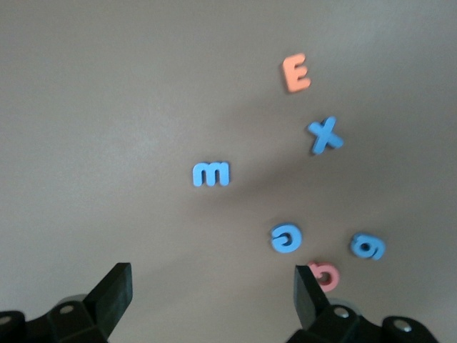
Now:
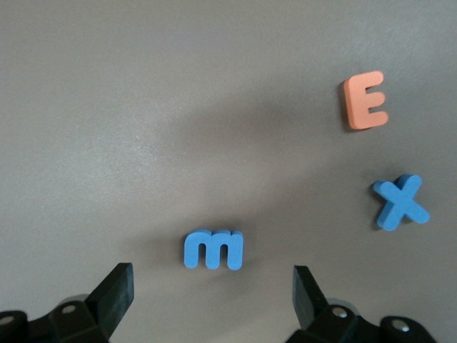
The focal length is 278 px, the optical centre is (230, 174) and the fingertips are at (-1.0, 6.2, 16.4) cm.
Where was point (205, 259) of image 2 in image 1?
[206, 181]
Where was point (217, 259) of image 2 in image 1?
[213, 179]
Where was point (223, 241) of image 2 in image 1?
[216, 167]
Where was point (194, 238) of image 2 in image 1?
[198, 167]
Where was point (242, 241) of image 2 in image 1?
[228, 167]
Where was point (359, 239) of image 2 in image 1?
[302, 162]
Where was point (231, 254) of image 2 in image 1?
[222, 176]
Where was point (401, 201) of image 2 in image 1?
[324, 134]
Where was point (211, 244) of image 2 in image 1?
[209, 170]
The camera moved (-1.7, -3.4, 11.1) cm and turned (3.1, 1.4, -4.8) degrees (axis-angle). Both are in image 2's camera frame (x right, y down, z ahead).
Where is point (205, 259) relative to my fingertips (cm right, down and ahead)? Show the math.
Match in image 1: (206, 181)
Lens distortion: small
With the camera's turn undone = (206, 181) rotated by (-3.1, -1.4, 4.8) degrees = (198, 194)
Shift in y = 194 - 259 = -65 px
Pixels from centre = 194 - 174 = 20 px
Depth = (focal length * move down - pixels from centre * move ahead) / shift = (278 * (-3.4) - 20 * 11.1) / (-65) = (-945.2 - 222) / (-65) = -1167.2 / (-65) = 18.0 cm
Right of the camera = (x - centre x) * depth / focal length = (205 - 230) * 18.0 / 278 = -1.6 cm
Down from the camera = (y - centre y) * depth / focal length = (259 - 174) * 18.0 / 278 = 5.5 cm
Offset = (right, down, depth) - fingertips = (-1.6, 5.5, 18.0) - (-1.0, 6.2, 16.4) = (-0.6, -0.7, 1.6) cm
If I closed now, would that point be between the fingertips? no
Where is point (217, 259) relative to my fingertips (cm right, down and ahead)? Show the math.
Match in image 1: (213, 179)
Lens distortion: small
With the camera's turn undone = (213, 179) rotated by (-3.1, -1.4, 4.8) degrees = (205, 192)
Shift in y = 192 - 259 = -67 px
Pixels from centre = 192 - 174 = 18 px
Depth = (focal length * move down - pixels from centre * move ahead) / shift = (278 * (-3.4) - 18 * 11.1) / (-67) = (-945.2 - 199.8) / (-67) = -1145 / (-67) = 17.1 cm
Right of the camera = (x - centre x) * depth / focal length = (217 - 230) * 17.1 / 278 = -0.8 cm
Down from the camera = (y - centre y) * depth / focal length = (259 - 174) * 17.1 / 278 = 5.2 cm
Offset = (right, down, depth) - fingertips = (-0.8, 5.2, 17.1) - (-1.0, 6.2, 16.4) = (0.2, -1.0, 0.7) cm
If I closed now, would that point be between the fingertips? maybe
